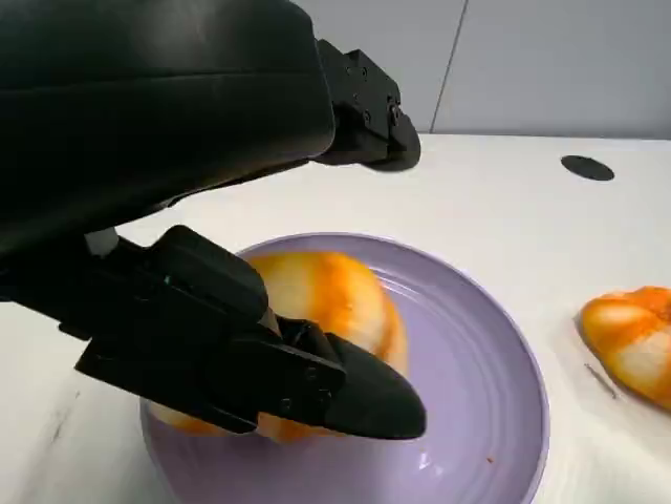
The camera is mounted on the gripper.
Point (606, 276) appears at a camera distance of 0.307 metres.
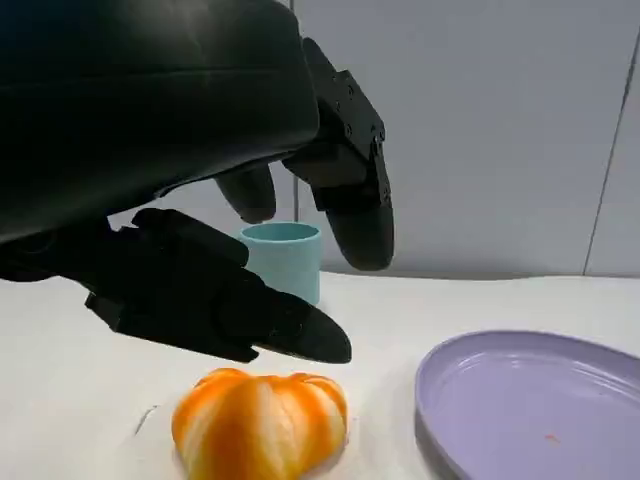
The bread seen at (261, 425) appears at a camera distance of 0.207 metres.
